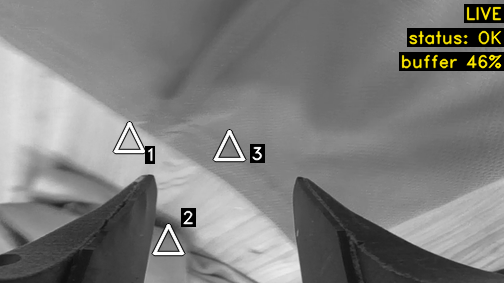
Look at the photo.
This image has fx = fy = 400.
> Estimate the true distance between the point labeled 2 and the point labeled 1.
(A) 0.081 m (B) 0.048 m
(A) 0.081 m
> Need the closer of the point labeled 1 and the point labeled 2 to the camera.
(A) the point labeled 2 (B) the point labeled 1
(B) the point labeled 1
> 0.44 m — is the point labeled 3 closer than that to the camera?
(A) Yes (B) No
(A) Yes
